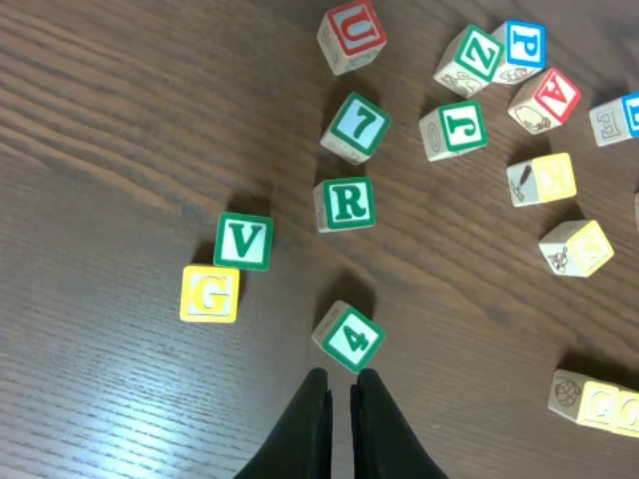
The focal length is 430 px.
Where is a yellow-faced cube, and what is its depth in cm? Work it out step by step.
Location: (209, 281)
Opposite edges: (181, 292), (238, 297)
Size in pixels = sqrt((238 - 181)^2 + (297 - 292)^2) = 57 px
True size: about 3.1 cm
Depth = focal length * true size / size in pixels = 430 * 3.1 / 57 = 23.4 cm
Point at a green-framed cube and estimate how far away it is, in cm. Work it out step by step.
Location: (245, 230)
Opposite edges: (217, 238), (270, 245)
Size in pixels = sqrt((270 - 217)^2 + (245 - 238)^2) = 53 px
True size: about 2.9 cm
Depth = focal length * true size / size in pixels = 430 * 2.9 / 53 = 23.5 cm
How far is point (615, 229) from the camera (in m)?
0.34
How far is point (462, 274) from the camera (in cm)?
30.8
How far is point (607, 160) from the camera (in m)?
0.34
